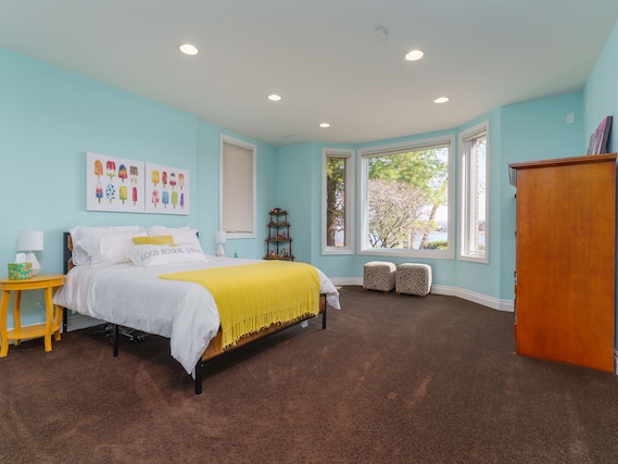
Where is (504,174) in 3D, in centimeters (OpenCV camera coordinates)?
(247, -73, 424)

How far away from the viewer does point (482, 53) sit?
2.98 meters

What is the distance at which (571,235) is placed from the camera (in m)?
2.53

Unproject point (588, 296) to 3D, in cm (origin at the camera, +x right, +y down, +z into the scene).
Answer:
(204, 47, 246)

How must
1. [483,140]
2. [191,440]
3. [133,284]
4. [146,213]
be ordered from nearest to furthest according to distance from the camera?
[191,440], [133,284], [146,213], [483,140]

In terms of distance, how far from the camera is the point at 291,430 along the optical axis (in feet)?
5.59

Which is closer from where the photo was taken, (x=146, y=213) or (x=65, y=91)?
(x=65, y=91)

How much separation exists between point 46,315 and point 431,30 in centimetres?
417

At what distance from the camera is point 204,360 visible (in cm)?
216

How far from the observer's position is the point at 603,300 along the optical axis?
242cm

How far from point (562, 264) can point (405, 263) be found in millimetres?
2995

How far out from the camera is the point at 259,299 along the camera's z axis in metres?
2.57

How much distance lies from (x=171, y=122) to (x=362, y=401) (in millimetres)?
3938

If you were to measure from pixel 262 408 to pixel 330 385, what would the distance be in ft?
1.65

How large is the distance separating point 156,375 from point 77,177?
7.49 feet

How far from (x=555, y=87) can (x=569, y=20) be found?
4.64ft

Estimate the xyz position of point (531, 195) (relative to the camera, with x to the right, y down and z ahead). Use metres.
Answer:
(1.77, -0.29, 2.68)

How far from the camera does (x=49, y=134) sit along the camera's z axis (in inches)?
125

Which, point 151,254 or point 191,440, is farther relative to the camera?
point 151,254

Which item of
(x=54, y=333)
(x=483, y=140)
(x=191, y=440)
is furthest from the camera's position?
(x=483, y=140)

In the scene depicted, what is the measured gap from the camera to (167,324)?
2240 millimetres

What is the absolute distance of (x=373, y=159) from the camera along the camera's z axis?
6.09 m

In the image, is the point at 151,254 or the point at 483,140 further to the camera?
the point at 483,140
